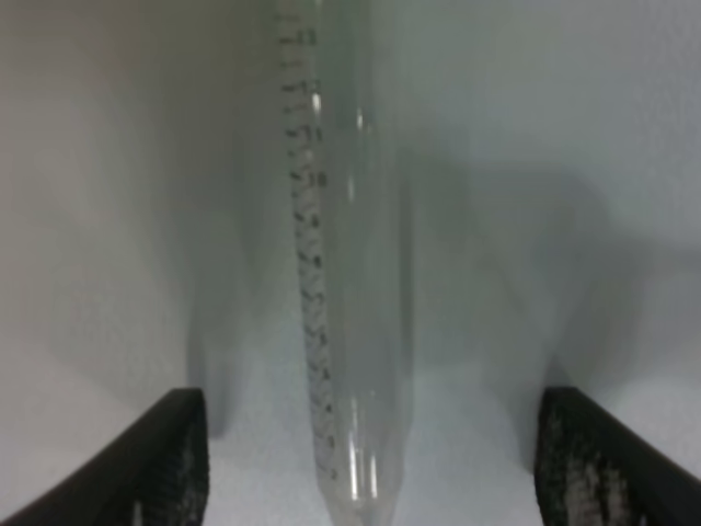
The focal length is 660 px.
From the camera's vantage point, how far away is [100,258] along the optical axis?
0.125 m

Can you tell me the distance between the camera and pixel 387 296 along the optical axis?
12.0 centimetres

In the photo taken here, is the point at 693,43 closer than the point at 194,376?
Yes

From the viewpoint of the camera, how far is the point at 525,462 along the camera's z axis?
0.294 feet

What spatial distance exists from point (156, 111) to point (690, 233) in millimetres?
95

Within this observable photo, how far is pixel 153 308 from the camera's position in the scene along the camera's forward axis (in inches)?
4.99

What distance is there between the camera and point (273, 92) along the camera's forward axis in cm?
11.4

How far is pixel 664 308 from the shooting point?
119 millimetres

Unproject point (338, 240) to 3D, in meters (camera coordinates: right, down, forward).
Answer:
(-0.002, -0.005, 0.116)

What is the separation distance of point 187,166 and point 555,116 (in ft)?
0.211

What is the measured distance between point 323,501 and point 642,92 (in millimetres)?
97

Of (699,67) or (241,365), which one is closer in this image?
(699,67)

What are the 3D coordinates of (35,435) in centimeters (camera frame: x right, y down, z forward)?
(-6.4, 3.4, 13.6)

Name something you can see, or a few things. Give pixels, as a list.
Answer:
- clear graduated tube (352, 274)

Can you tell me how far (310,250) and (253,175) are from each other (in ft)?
0.055

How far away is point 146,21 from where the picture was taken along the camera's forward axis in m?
0.112

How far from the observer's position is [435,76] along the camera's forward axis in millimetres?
111
